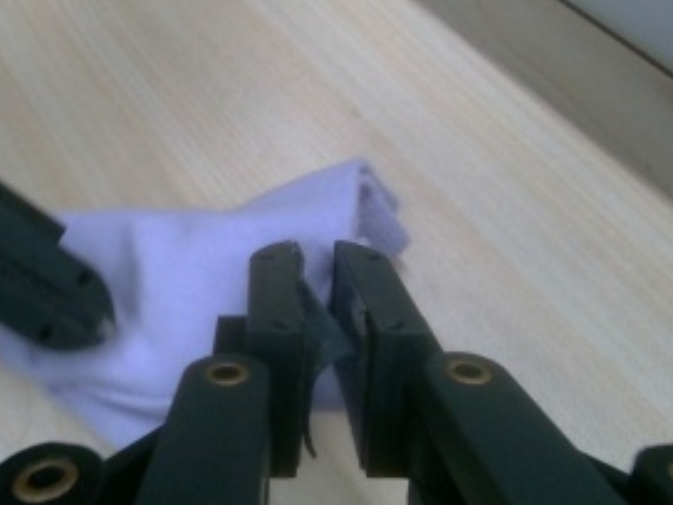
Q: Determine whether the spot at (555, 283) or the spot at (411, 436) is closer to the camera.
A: the spot at (411, 436)
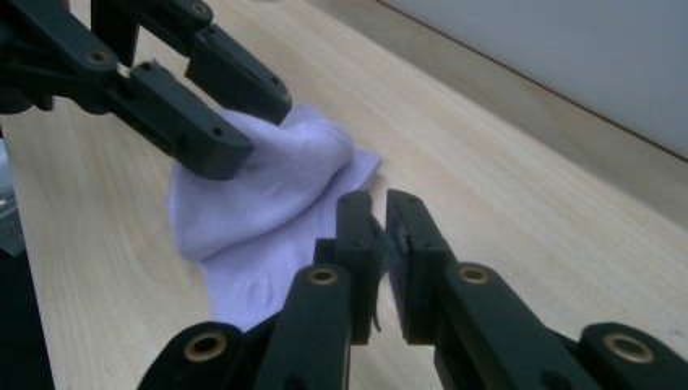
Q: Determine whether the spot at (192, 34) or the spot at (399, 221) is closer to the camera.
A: the spot at (399, 221)
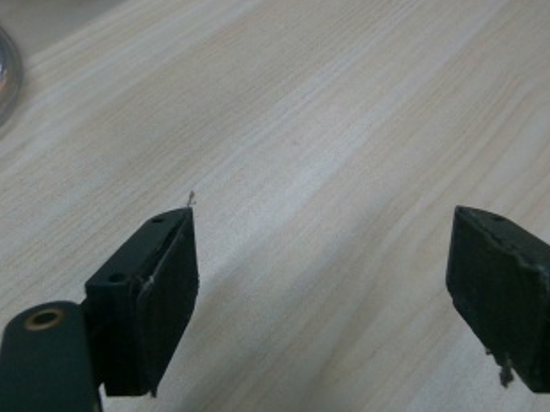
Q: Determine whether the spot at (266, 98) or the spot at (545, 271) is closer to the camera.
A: the spot at (545, 271)
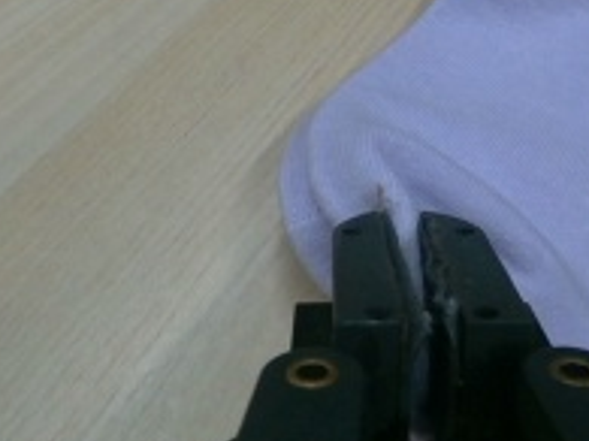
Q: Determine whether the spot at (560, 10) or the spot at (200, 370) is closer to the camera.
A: the spot at (200, 370)
